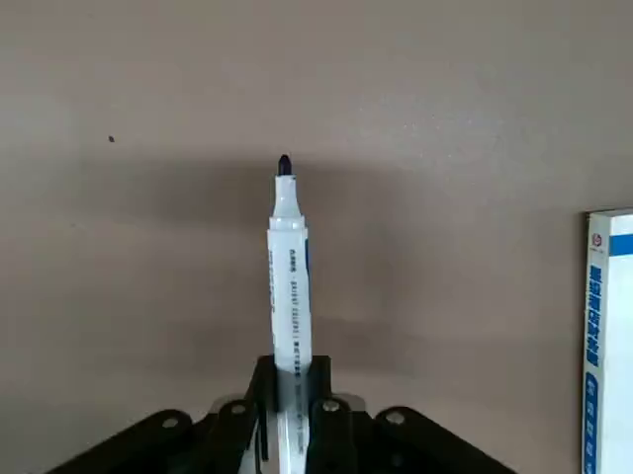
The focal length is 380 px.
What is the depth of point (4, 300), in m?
0.21
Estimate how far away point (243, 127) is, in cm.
18.2
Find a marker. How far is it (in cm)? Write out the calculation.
Pixel: (287, 231)
Edges: (271, 315), (310, 313)
Size in pixels = √((310 − 271)² + (315 − 313)²) = 39 px
True size ≈ 1.4 cm
Depth = focal length × true size ÷ size in pixels = 380 × 1.4 ÷ 39 = 13.6 cm
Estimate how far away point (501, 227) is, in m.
0.18
